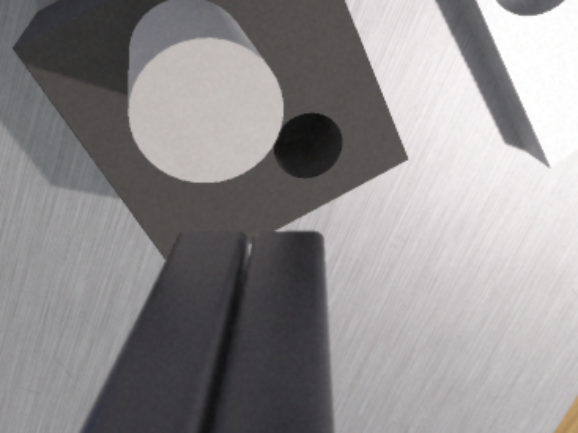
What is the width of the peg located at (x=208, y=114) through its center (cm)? 3.1
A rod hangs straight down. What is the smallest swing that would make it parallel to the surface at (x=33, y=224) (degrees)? 90
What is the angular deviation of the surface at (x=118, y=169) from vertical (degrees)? 90
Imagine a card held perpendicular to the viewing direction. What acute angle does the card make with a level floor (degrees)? 32
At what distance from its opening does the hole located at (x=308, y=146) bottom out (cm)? 2.9
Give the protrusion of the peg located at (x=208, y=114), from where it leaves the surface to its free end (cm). 4.5
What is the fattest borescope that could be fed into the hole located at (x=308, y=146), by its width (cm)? 2.1
